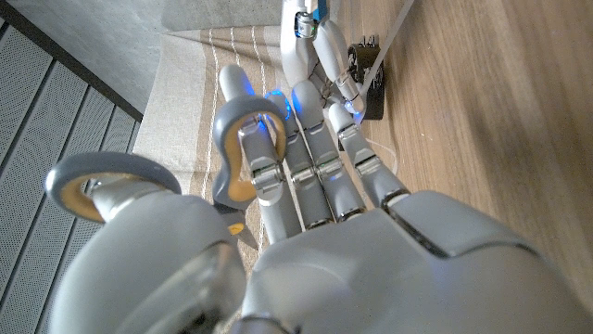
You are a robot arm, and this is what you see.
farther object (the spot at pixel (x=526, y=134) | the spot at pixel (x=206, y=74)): The spot at pixel (x=206, y=74)
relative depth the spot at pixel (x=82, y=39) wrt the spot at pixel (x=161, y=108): 9.3 inches
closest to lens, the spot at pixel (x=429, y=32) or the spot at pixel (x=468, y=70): The spot at pixel (x=468, y=70)
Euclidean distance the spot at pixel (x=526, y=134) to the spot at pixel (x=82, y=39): 69.1 inches
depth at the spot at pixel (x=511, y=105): 5.7 inches
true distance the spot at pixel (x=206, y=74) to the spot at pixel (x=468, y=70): 39.1 inches
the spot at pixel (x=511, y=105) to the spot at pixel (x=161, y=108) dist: 41.6 inches
